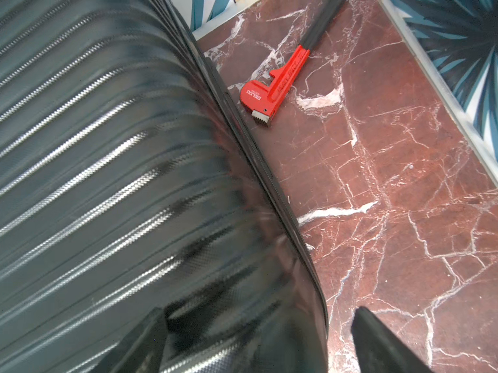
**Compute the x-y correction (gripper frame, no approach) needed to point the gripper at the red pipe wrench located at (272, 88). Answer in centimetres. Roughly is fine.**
2 cm right, 7 cm up

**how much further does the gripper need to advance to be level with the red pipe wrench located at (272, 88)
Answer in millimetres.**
approx. 279 mm

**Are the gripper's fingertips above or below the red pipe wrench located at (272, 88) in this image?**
below

